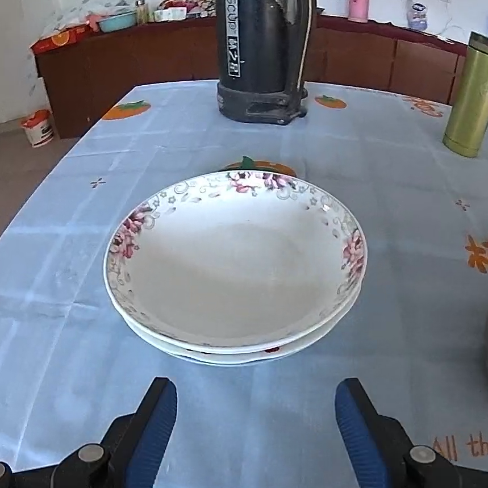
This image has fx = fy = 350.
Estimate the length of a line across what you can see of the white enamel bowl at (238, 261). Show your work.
Actual size ≈ 17.0 cm
Edge pixels: (104, 262), (366, 262)
Size in pixels = 366 − 104 = 262 px
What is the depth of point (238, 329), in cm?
23.7
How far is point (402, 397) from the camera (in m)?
0.21
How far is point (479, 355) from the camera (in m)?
0.22
